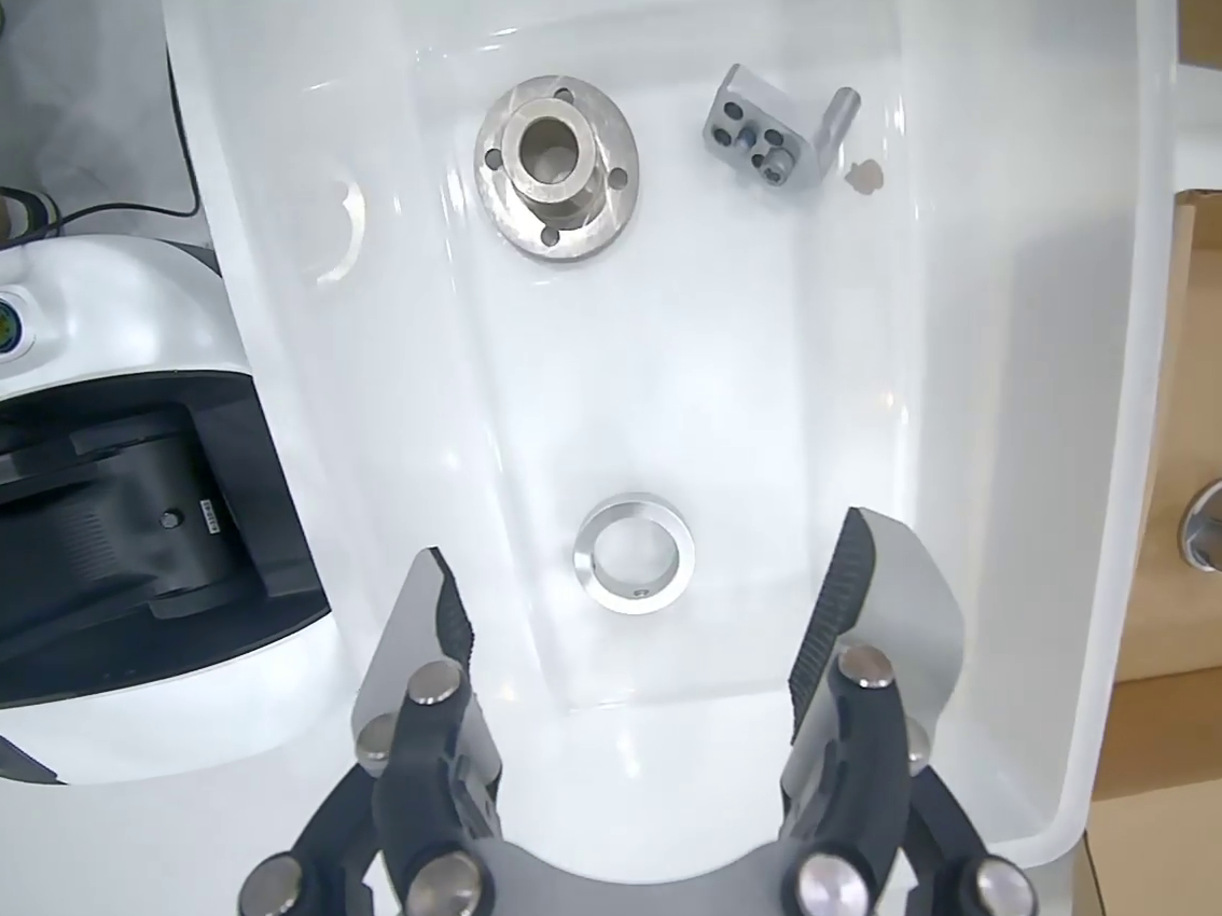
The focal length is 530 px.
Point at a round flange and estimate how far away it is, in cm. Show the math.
Location: (556, 166)
Edges: (557, 75), (557, 260)
Apparent span = 260 - 75 = 185 px
Actual span: about 6.2 cm
Distance = focal length * actual span / apparent span = 530 * 6.2 / 185 = 17.8 cm
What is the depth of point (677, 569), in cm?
22.2
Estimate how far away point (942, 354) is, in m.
0.199
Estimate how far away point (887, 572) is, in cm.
9.6
